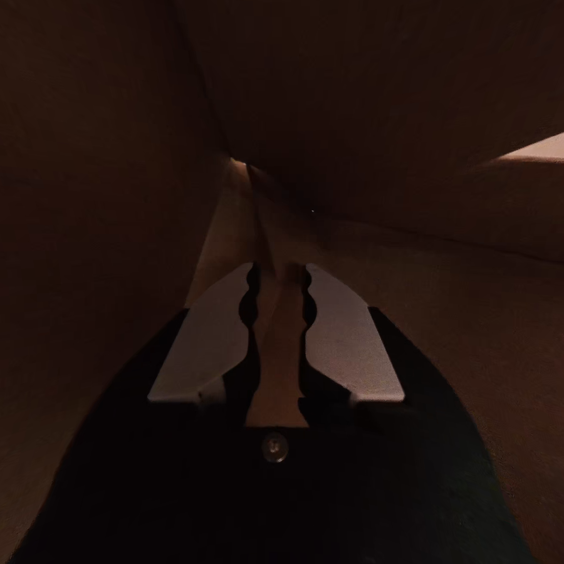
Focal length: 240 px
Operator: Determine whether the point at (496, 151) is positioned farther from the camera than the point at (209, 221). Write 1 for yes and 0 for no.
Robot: 0
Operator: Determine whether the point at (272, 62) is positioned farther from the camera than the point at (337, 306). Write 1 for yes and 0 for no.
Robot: 0
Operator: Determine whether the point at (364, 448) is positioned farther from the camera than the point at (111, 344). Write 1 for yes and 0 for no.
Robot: 0
